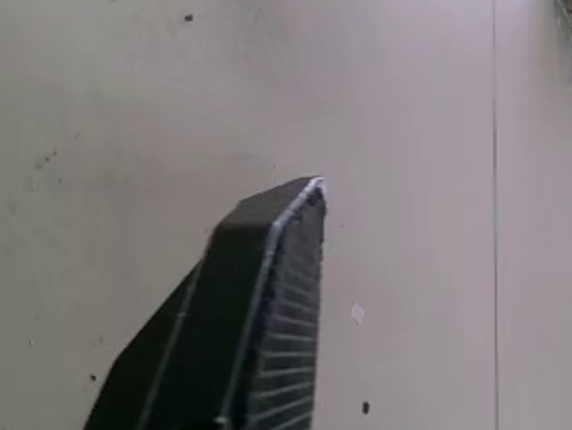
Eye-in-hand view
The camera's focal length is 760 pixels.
How far back from the lens is point (208, 361)? Roughly is fine. Answer: about 7 cm
How far back from the lens is point (97, 170)? Roughly is fine. Answer: about 15 cm
How far back from the lens is point (60, 85)? Roughly is fine. Answer: about 15 cm
